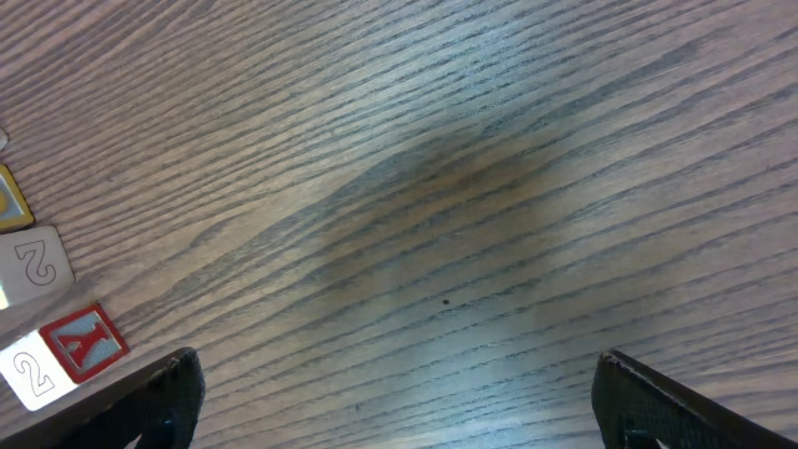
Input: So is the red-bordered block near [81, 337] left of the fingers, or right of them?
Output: Left, I think.
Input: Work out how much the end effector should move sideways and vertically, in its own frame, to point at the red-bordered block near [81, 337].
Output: Shift 14 centimeters to the left and 5 centimeters down.
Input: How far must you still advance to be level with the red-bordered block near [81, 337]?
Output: 7 centimeters in the pointing direction.
